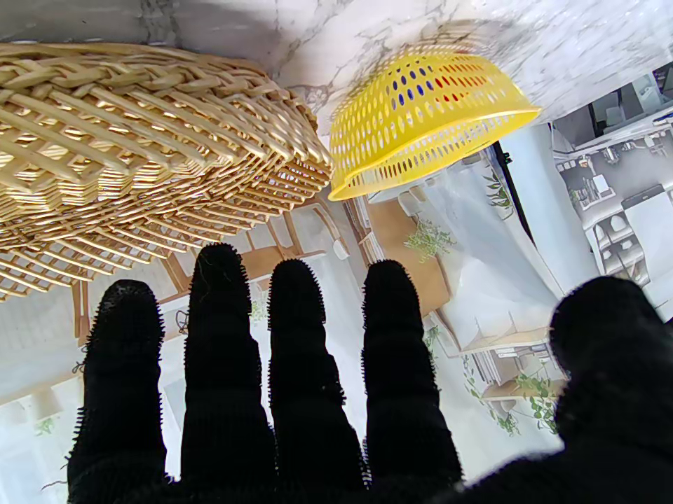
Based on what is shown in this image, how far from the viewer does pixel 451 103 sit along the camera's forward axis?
267 millimetres

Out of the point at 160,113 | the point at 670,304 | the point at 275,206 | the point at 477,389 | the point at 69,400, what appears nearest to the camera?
the point at 160,113

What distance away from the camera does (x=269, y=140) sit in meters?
0.178

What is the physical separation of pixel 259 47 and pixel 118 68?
91 millimetres

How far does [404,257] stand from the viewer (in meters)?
1.087

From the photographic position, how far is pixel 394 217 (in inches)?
44.71

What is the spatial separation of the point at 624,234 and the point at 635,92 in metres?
0.844

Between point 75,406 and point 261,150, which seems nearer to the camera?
point 261,150

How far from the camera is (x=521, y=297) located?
1.223 meters

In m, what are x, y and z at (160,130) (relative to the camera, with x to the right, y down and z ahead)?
(-0.069, -0.047, 0.146)

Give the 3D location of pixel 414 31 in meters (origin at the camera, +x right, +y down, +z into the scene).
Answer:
(0.052, -0.149, 0.262)

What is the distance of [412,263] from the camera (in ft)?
3.571

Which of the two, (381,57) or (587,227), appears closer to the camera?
(381,57)

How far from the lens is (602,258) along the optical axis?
210.8 cm

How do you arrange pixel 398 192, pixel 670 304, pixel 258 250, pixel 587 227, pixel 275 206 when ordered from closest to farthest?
pixel 275 206 → pixel 258 250 → pixel 398 192 → pixel 587 227 → pixel 670 304

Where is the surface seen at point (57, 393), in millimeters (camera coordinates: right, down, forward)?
(-408, 206, 530)

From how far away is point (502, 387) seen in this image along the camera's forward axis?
1.119 m

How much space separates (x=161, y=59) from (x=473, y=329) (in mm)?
1110

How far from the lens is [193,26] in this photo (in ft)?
0.583

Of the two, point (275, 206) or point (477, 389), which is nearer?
point (275, 206)

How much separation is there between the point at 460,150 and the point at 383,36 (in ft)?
0.614

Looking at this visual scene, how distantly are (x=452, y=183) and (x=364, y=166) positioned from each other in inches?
42.44

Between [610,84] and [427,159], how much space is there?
0.494 m
